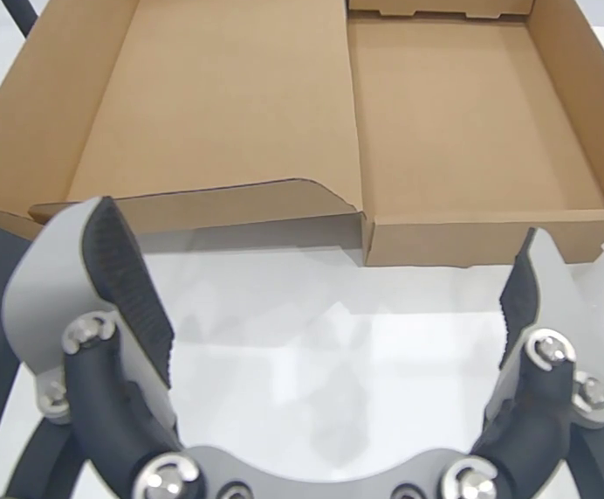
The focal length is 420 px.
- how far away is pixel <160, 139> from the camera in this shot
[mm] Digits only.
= 308
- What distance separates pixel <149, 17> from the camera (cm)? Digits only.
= 37.9
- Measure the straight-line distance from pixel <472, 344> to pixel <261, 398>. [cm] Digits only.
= 14.2
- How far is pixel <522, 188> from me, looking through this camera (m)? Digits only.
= 0.337
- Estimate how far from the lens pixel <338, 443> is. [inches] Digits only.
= 10.1
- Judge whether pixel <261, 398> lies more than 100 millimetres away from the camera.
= yes
